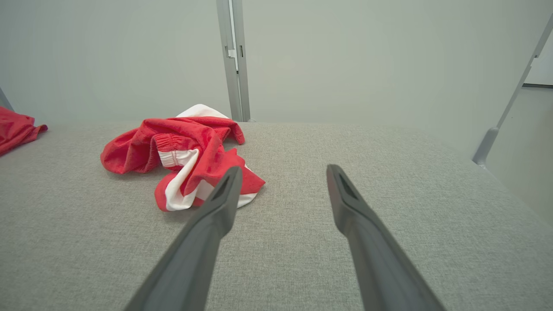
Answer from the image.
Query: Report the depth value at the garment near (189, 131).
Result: It's roughly 251 mm from the lens.
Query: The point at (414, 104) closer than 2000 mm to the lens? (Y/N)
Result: Y.
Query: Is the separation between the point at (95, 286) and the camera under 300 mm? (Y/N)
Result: Y.
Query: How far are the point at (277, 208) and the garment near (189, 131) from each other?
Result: Roughly 139 mm in a straight line.
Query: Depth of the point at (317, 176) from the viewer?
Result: Roughly 308 mm from the viewpoint.
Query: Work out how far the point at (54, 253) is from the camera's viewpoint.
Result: Roughly 210 mm from the viewpoint.
